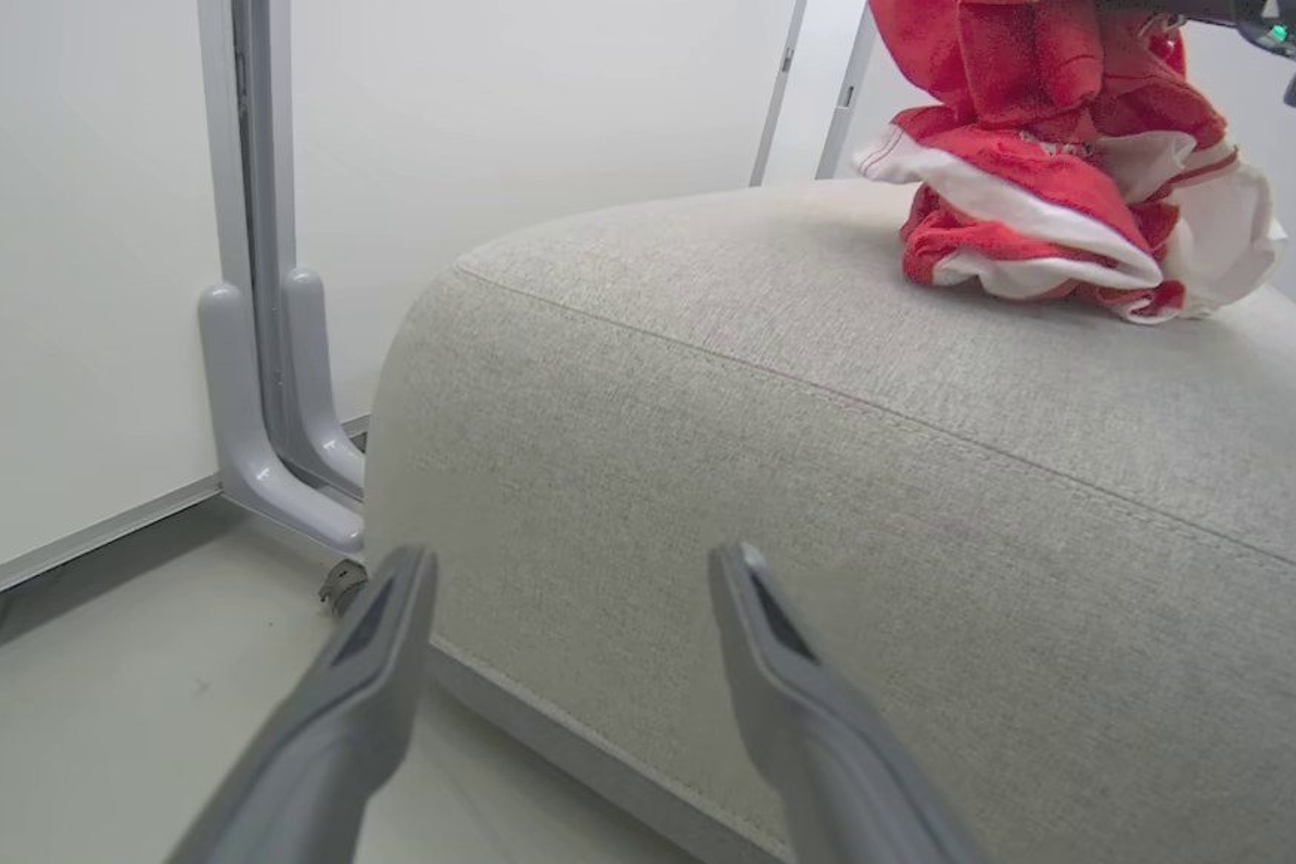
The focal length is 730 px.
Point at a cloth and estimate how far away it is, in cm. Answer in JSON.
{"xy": [1094, 197], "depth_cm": 29.4}
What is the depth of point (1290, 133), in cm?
93.3
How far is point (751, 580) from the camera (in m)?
0.093
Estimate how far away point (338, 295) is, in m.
0.678
